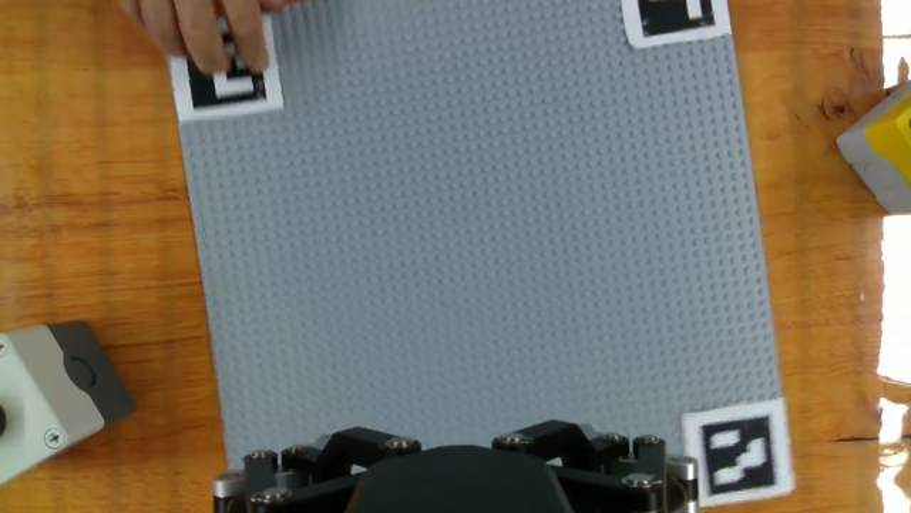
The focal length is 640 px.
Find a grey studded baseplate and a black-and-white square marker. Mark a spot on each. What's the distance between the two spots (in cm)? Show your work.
Grey studded baseplate: pixel (478, 235), depth ~ 44.4 cm
Black-and-white square marker: pixel (735, 436), depth ~ 44.9 cm
Difference across the image ~ 22.6 cm
Depth difference = 44.9 - 44.4 = 0.5 cm
Total distance = sqrt(difference across the image**2 + depth difference**2) = sqrt(22.6**2 + 0.5**2) = 22.6 cm
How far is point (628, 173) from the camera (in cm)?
44.4
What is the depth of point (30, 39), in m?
0.439
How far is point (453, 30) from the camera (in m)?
0.442
